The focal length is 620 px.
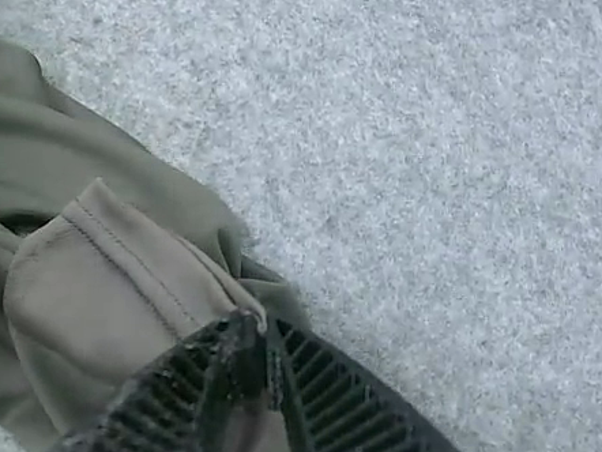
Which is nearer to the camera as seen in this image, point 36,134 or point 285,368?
point 285,368

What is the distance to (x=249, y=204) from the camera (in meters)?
0.30

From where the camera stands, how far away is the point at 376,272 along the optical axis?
0.29 m

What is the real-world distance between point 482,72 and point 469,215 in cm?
8.2

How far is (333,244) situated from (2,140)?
152mm

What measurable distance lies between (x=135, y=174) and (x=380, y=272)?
121mm

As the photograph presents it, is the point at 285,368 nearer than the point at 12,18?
Yes

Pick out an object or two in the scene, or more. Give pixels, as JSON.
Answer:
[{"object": "olive shirt", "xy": [87, 283]}]

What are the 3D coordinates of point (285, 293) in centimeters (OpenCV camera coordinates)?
(-0.7, 3.1, 28.1)

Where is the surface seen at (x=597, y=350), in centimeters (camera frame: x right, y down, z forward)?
(14.2, 6.0, 29.8)

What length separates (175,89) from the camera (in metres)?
0.31

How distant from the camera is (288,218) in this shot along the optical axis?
0.972 ft

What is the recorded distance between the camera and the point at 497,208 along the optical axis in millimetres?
311

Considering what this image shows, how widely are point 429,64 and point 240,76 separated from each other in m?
0.10

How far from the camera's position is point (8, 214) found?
0.25m

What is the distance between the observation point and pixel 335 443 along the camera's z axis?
9.6 centimetres

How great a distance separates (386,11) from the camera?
33.7cm

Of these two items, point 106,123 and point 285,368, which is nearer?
point 285,368
